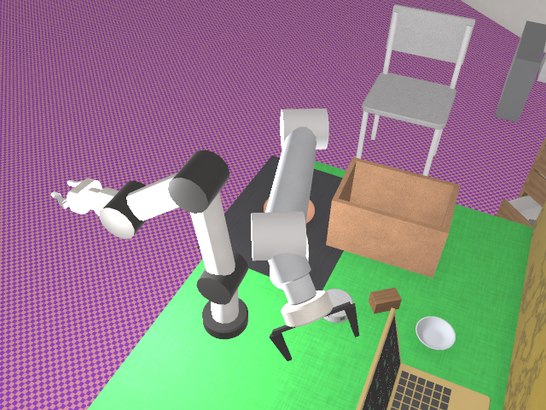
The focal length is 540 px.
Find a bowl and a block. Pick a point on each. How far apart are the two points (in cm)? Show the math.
Bowl: at (435, 333), depth ≈ 129.7 cm
Block: at (384, 300), depth ≈ 132.2 cm
Offset in the image plane ≈ 14.1 cm
Depth offset = 132.2 - 129.7 = 2.5 cm
Distance = √(offset in the image plane² + depth offset²) = √(14.1² + 2.5²) = 14.3 cm
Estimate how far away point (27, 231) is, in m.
2.724
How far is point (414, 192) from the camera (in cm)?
150.9
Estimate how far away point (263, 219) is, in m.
0.831
